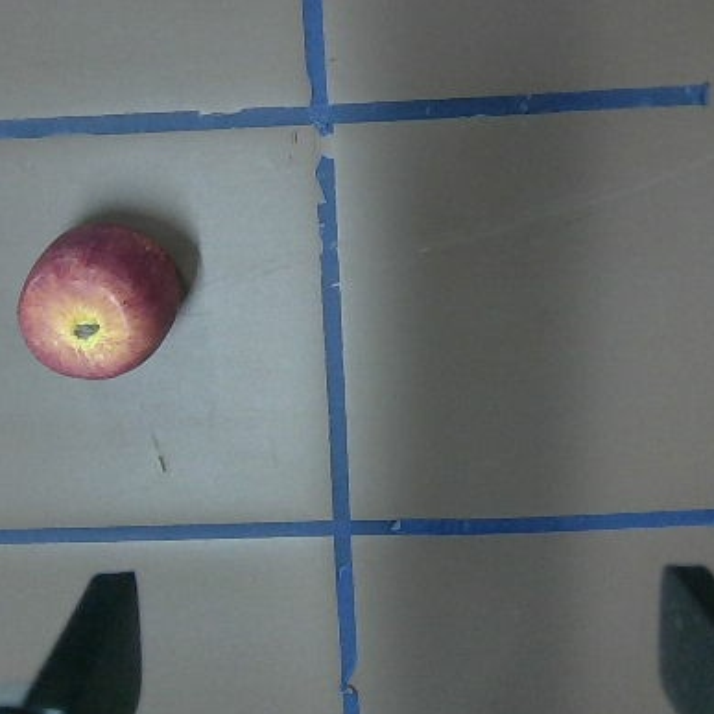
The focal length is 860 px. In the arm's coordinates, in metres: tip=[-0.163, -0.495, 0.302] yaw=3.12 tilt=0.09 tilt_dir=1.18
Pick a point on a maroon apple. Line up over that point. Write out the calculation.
Maroon apple: pixel (104, 290)
Going straight down, the gripper lands at: (373, 273)
Gap right in the picture ≈ -0.127 m
Gap up in the picture ≈ 0.005 m
Picture right, in the arm's axes = (cos(yaw), sin(yaw)) = (cos(3.12), sin(3.12)) = (-1.000, 0.022)
Picture up, in the arm's axes = (-sin(yaw), cos(yaw)) = (-0.022, -1.000)
Move = gap right × picture right + gap up × picture up = -0.127 × (-1.000, 0.022) + 0.005 × (-0.022, -1.000) = (0.127, -0.008) m
New position = tip + move = (-0.163, -0.495) + (0.127, -0.008) = (-0.036, -0.503) m
Length of the move = √(0.127² + (-0.008)²) = 0.127 m
Lined up already (within 0.02 m)? 0.127 ≥ 0.02, so no
